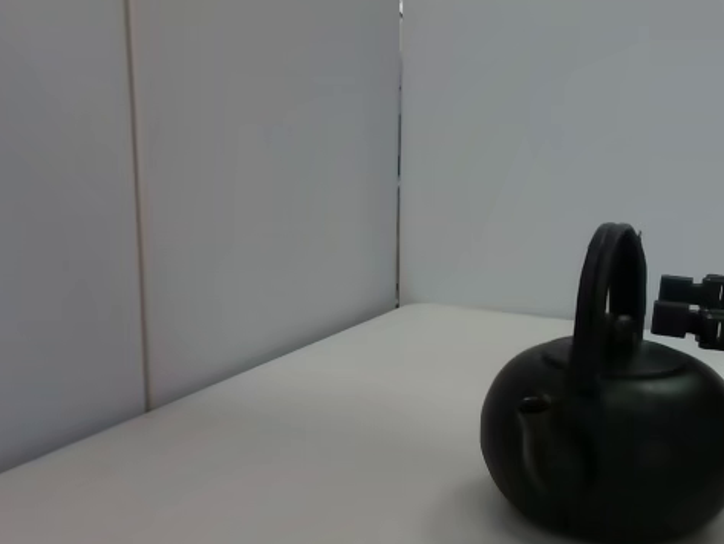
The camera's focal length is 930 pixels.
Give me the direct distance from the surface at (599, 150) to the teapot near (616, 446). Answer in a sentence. The teapot near (616, 446) lies at a distance from the surface at (599, 150) of about 51.8 cm.
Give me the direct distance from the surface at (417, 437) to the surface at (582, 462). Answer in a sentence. The surface at (582, 462) lies at a distance from the surface at (417, 437) of about 19.5 cm.
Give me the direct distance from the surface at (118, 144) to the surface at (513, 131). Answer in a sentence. The surface at (513, 131) lies at a distance from the surface at (118, 144) of about 44.8 cm.
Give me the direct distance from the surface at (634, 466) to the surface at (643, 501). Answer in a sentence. The surface at (643, 501) lies at a distance from the surface at (634, 466) of about 1.8 cm.
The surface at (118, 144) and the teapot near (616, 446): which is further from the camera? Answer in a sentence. Of the surface at (118, 144) and the teapot near (616, 446), the one sitting further away is the surface at (118, 144).
